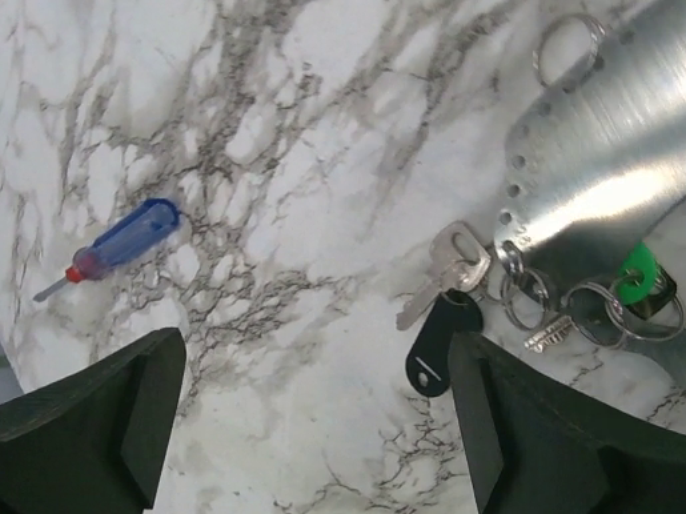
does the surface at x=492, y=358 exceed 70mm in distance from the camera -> Yes
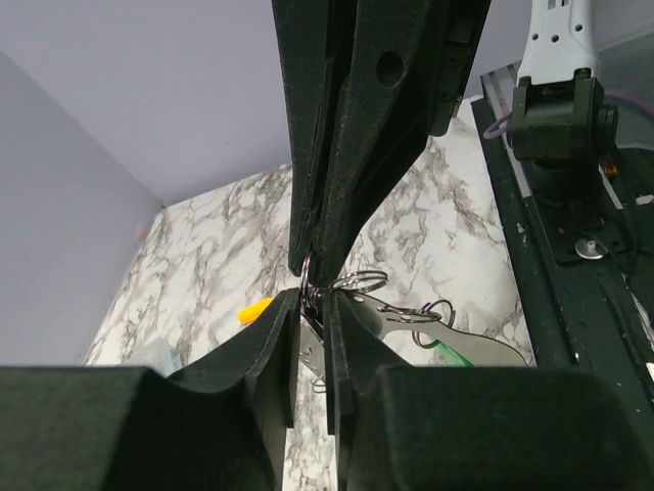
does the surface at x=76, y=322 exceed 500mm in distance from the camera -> Yes
